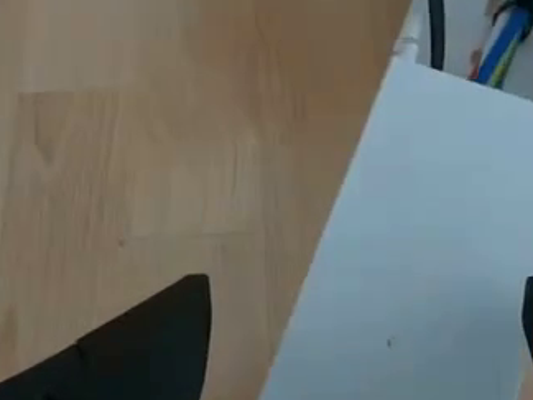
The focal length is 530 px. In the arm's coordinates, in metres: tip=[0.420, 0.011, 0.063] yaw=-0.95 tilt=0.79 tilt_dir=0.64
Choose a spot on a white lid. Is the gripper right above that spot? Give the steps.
White lid: at (421, 287)
Where the gripper would land: (361, 299)
Gap right in the picture ≈ 0.013 m
Gap up in the picture ≈ 0.003 m
Picture right, in the arm's axes = (cos(yaw), sin(yaw)) = (cos(-0.95), sin(-0.95)) = (0.582, -0.813)
Picture up, in the arm's axes = (-sin(yaw), cos(yaw)) = (0.813, 0.582)
Move = gap right × picture right + gap up × picture up = 0.013 × (0.582, -0.813) + 0.003 × (0.813, 0.582) = (0.010, -0.009) m
New position = tip + move = (0.420, 0.011) + (0.010, -0.009) = (0.430, 0.002) m
Distance to move = √(0.010² + (-0.009)²) = 0.013 m
Lined up (within 0.02 m)? 0.013 < 0.02, so yes
